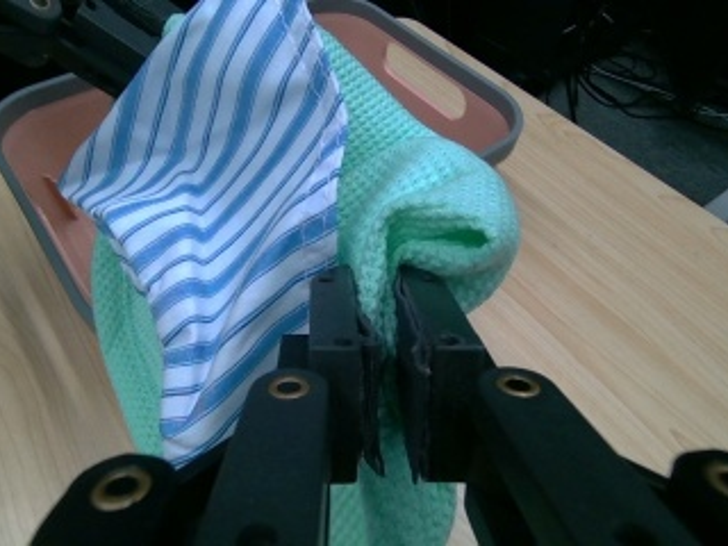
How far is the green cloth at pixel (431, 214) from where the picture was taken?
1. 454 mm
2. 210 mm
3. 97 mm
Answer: 3
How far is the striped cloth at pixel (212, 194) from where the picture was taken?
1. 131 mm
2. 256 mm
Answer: 1
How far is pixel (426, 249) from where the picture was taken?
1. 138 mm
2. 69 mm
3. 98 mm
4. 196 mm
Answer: 3
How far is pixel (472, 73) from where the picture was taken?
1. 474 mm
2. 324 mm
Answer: 2
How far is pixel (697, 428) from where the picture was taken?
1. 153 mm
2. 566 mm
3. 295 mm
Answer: 3
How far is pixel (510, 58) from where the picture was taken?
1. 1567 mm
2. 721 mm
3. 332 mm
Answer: 1
